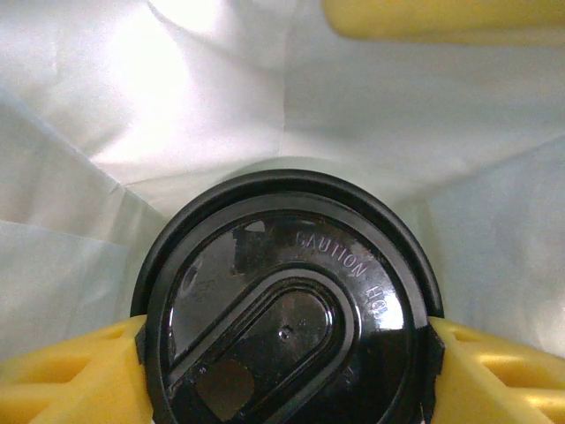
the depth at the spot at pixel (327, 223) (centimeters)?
9.0
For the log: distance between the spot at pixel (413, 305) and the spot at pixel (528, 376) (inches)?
1.0
